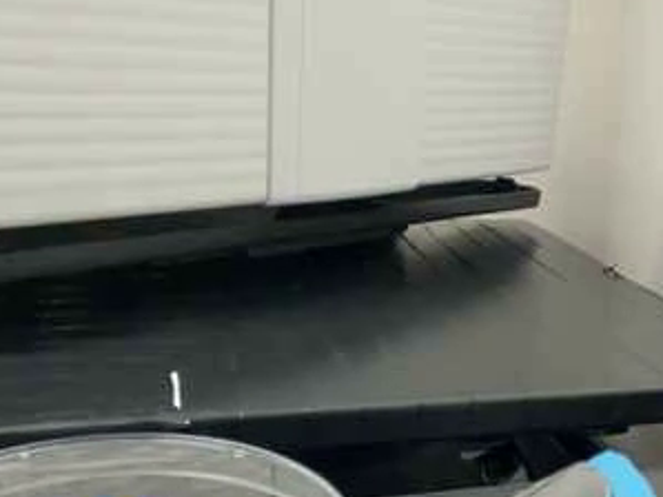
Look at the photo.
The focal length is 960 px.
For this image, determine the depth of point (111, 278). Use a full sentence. Relative to the camera, point (111, 278) sits at a depth of 399 mm.
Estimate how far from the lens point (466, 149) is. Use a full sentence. Point (466, 149) sits 443 mm from the camera.
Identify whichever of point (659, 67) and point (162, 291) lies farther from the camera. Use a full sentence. From the camera's viewpoint, the farther of point (659, 67) and point (162, 291) is point (659, 67).
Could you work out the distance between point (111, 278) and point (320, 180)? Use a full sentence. As the crow flies, point (111, 278) to point (320, 180) is 90 mm.
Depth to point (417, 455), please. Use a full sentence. Judging by eye, point (417, 455) is 292 mm from the camera.
